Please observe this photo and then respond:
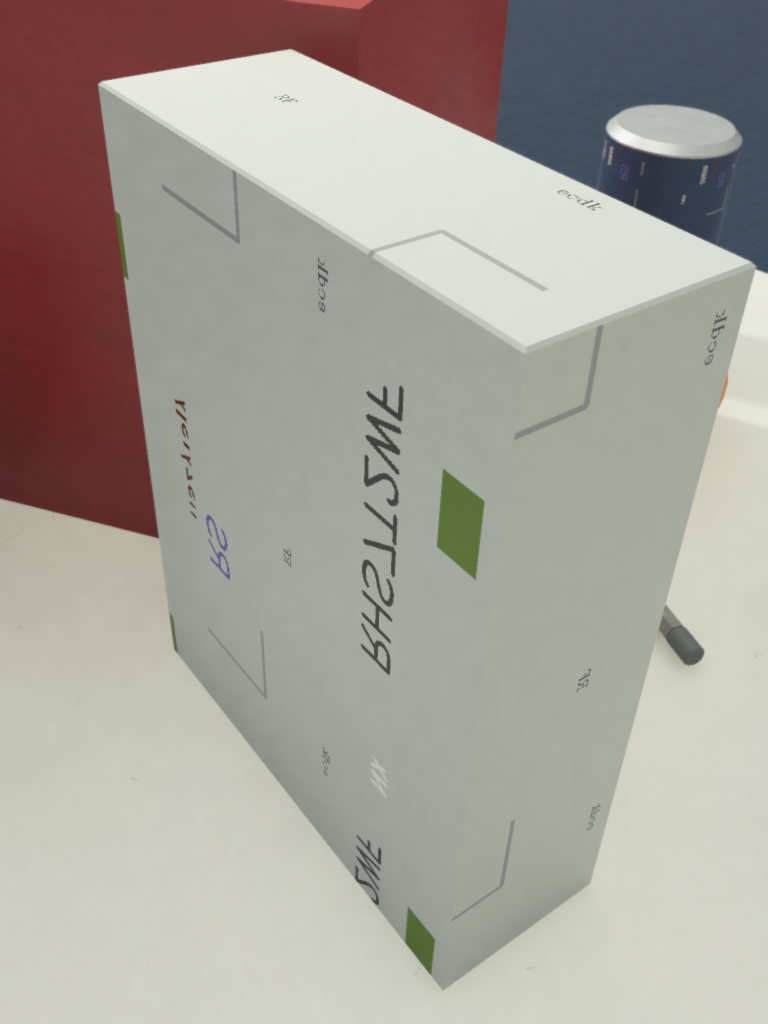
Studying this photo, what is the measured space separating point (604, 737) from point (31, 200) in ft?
0.868

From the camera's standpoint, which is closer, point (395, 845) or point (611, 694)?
point (611, 694)

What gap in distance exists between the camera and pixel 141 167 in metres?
0.270

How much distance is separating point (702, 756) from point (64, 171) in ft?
0.980

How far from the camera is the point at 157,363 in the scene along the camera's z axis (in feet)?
1.018

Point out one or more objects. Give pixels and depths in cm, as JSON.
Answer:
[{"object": "box", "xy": [413, 468], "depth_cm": 21.4}]

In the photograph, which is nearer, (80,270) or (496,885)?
(496,885)

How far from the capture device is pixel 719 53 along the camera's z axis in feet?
10.789

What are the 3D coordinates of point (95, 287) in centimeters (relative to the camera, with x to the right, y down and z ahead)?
(-10.5, -8.2, 38.6)

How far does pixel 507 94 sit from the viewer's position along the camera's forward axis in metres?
2.914

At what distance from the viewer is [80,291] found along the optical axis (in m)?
0.389

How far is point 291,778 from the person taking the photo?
345 mm

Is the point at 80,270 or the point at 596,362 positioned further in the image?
the point at 80,270

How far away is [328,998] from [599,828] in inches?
3.60

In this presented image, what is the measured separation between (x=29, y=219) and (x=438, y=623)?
0.786ft

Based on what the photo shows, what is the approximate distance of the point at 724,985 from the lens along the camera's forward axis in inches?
12.12

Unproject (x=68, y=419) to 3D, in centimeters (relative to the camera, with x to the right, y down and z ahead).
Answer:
(-12.8, -3.7, 43.0)

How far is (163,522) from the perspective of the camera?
0.359 metres
